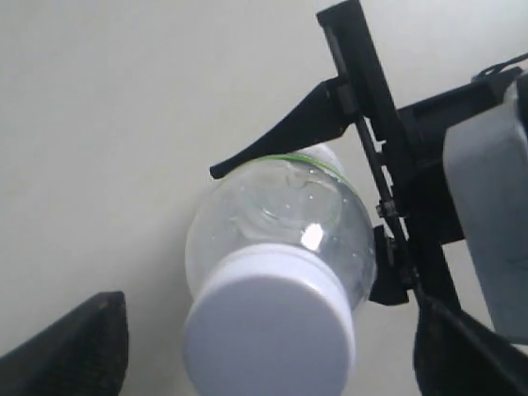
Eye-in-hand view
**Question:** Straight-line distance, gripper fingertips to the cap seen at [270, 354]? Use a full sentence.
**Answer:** The cap seen at [270, 354] is located 0.011 meters from the end effector's fingertips.

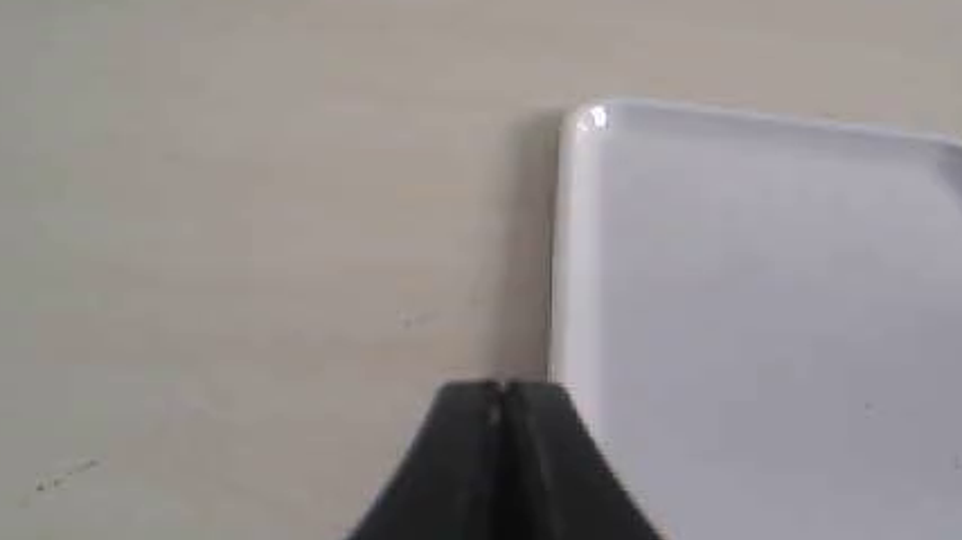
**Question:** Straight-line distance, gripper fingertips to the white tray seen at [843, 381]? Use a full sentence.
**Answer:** The white tray seen at [843, 381] is located 0.286 meters from the end effector's fingertips.

